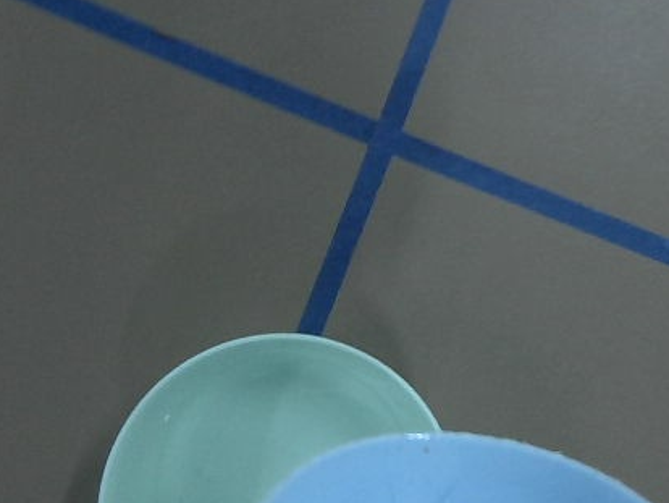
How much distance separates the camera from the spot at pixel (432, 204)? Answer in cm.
29.4
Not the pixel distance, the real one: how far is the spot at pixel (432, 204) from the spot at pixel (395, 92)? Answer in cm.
4.6
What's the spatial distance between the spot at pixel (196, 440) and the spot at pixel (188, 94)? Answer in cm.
13.2
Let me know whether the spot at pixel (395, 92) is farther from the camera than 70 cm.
No
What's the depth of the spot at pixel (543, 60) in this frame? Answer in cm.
29.6
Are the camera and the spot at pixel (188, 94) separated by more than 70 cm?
No
